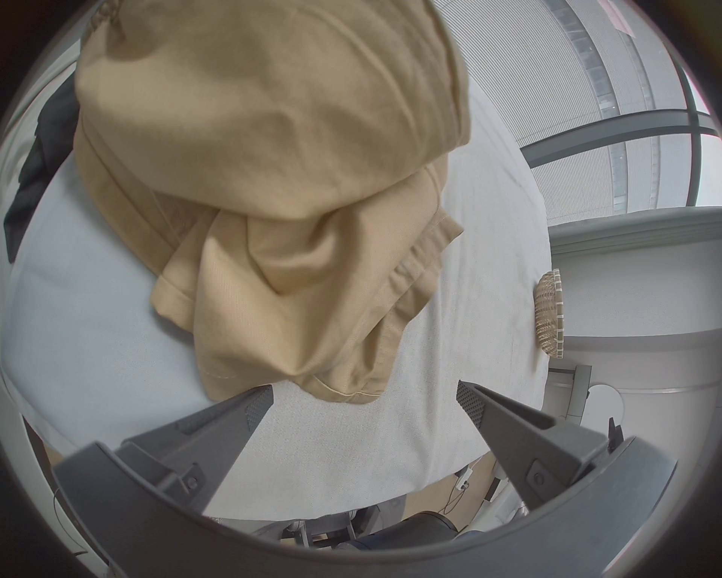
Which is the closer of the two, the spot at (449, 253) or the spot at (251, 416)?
The spot at (251, 416).
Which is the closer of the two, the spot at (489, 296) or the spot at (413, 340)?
The spot at (413, 340).
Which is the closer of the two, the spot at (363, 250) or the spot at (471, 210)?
The spot at (363, 250).
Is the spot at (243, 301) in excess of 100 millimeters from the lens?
No.
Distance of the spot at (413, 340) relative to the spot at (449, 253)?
Approx. 114 millimeters.
